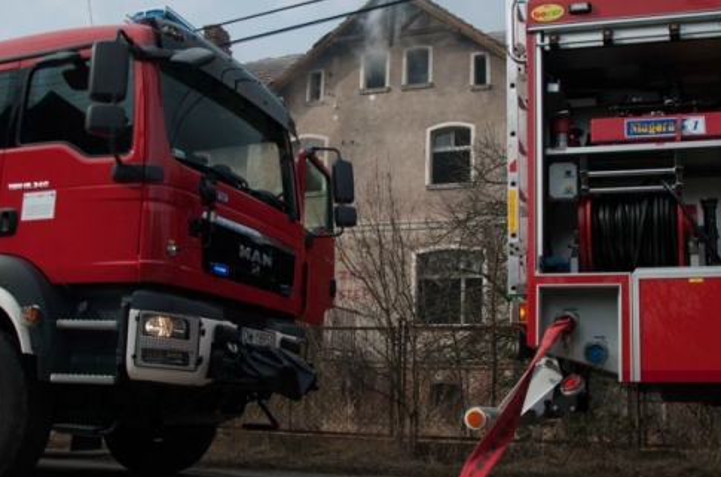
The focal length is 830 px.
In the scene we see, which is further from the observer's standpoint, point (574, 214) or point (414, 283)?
point (414, 283)

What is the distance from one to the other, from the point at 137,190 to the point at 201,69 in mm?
1271

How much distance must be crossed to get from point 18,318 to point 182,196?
1282mm

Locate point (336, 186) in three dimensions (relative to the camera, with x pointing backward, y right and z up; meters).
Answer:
(-7.80, -0.22, 0.49)

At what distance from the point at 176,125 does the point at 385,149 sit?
1582 cm

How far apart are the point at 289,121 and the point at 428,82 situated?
1439cm

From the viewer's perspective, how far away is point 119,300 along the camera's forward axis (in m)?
5.33

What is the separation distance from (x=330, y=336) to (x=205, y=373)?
4952 mm

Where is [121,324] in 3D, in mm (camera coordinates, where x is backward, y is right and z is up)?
(-5210, -1488, -536)

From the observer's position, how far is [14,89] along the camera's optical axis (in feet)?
19.6

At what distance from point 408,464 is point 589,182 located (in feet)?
14.7

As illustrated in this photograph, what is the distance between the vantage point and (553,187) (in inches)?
208

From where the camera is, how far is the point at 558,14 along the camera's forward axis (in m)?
5.30

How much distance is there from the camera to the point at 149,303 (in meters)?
5.18

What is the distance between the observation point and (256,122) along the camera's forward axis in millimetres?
6906

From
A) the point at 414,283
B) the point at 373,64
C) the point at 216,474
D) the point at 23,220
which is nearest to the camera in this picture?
the point at 23,220

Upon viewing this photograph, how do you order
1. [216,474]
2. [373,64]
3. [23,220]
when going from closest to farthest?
[23,220], [216,474], [373,64]

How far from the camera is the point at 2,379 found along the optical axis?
5.45 meters

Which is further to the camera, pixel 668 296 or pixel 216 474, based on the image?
pixel 216 474

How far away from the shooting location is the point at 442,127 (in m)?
20.9

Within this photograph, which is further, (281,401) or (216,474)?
(281,401)

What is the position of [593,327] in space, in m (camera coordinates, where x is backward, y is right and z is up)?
(-5.04, 1.44, -0.55)

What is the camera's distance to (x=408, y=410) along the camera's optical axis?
938 cm
